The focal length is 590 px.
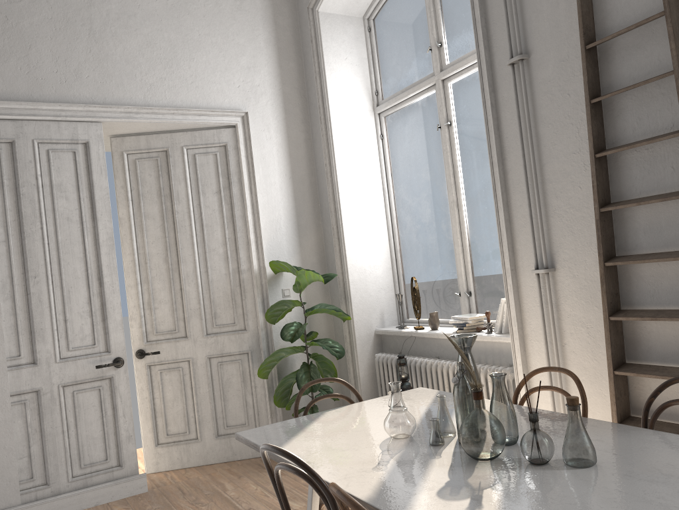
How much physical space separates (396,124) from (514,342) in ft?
7.89

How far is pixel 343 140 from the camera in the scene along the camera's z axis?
511cm

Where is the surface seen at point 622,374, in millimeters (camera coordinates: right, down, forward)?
(1318, 531, 2741)

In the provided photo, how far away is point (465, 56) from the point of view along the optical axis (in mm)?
4273

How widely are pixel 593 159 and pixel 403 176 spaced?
2.40 meters

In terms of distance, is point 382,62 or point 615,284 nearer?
point 615,284

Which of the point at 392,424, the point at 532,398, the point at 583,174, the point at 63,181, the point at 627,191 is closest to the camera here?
the point at 392,424

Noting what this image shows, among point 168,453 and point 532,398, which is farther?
point 168,453

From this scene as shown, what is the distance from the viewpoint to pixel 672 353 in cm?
263

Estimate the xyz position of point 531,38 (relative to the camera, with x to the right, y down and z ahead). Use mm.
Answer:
(1029, -1184, 3152)

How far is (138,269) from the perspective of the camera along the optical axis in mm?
4910

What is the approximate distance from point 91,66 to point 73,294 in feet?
5.69

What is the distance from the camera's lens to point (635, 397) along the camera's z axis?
9.22 feet

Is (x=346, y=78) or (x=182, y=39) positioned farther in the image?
(x=346, y=78)

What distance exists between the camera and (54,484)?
4.16 meters

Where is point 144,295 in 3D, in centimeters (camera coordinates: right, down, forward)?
(-163, 29, 491)

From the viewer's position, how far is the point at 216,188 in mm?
5008

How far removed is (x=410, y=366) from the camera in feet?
15.0

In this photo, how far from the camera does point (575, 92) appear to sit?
2950mm

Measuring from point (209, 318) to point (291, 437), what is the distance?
101 inches

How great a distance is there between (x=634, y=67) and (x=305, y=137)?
10.3 feet

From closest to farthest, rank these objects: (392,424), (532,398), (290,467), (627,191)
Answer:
(290,467) → (392,424) → (627,191) → (532,398)

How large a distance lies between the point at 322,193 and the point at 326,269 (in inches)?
27.2
